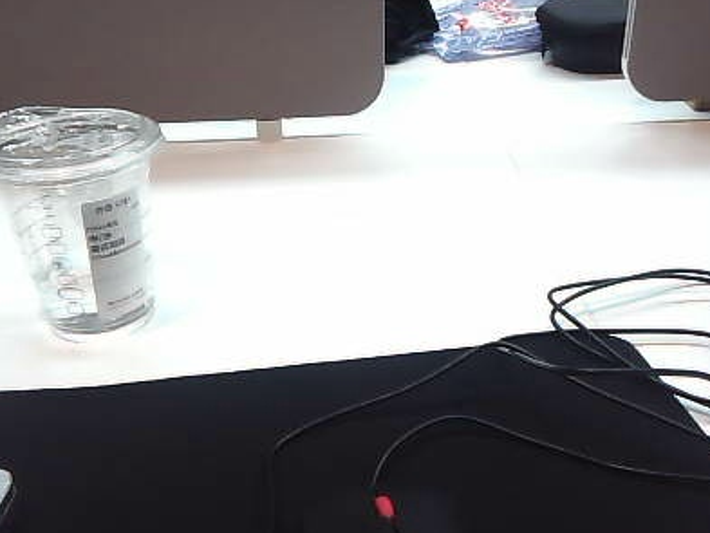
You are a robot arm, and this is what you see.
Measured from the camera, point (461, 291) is 18.6 in away.
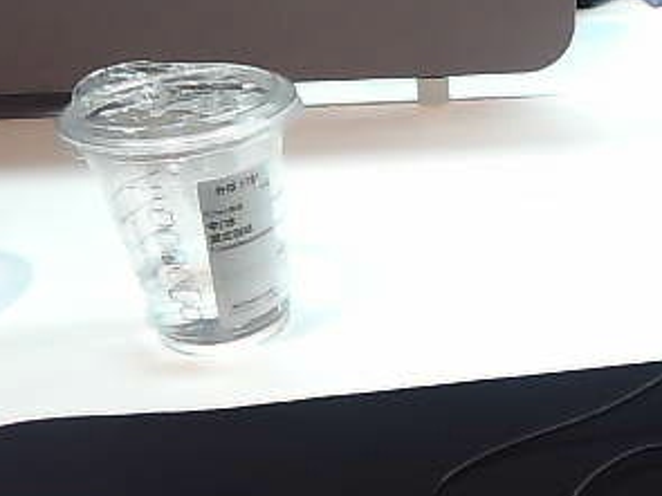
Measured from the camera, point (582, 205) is 21.4 in away.
